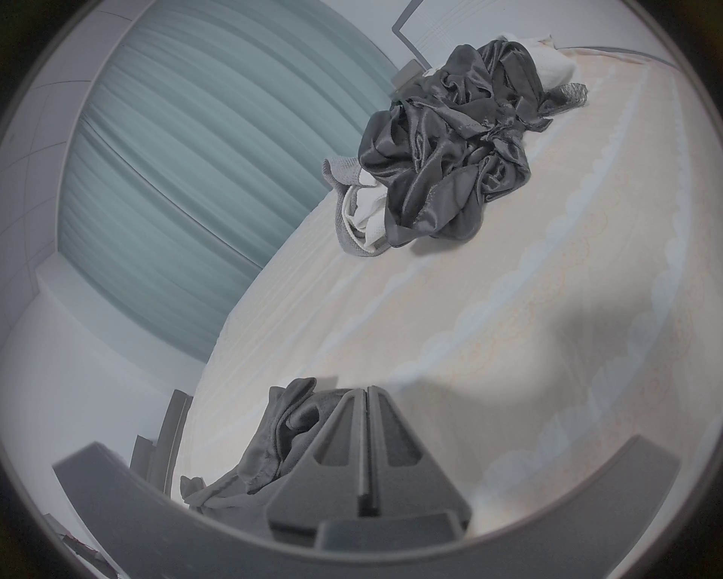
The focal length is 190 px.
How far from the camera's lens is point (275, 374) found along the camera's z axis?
0.797 feet

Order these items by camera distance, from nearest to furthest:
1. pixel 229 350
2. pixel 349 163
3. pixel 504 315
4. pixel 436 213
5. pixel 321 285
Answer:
pixel 504 315 → pixel 436 213 → pixel 349 163 → pixel 321 285 → pixel 229 350

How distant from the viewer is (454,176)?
0.14 m

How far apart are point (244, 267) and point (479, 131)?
1663 mm

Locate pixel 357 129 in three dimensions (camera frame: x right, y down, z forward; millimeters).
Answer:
(-22, -1035, 1042)

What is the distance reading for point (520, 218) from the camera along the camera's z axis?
0.381 ft

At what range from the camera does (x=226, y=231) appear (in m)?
1.24

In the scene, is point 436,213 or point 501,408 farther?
point 436,213

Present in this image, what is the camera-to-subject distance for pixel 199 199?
105.8 cm

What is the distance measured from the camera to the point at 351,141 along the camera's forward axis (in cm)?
108.2

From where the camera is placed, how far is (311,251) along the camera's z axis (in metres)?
0.47

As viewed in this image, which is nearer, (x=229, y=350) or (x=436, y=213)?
(x=436, y=213)

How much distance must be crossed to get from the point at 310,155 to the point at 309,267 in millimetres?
1096

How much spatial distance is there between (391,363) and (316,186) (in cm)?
135.1

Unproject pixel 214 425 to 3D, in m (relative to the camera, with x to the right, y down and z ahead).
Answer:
(-0.335, 0.310, 0.322)

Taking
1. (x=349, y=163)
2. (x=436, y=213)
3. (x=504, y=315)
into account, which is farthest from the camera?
(x=349, y=163)

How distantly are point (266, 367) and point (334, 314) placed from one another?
0.16 meters

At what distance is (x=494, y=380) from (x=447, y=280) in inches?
3.07

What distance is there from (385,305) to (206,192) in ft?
5.13

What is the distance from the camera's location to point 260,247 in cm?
136.7

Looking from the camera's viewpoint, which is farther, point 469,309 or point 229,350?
point 229,350

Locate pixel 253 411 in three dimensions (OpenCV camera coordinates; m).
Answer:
(-0.154, 0.174, 0.230)

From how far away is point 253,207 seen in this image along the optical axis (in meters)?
1.20
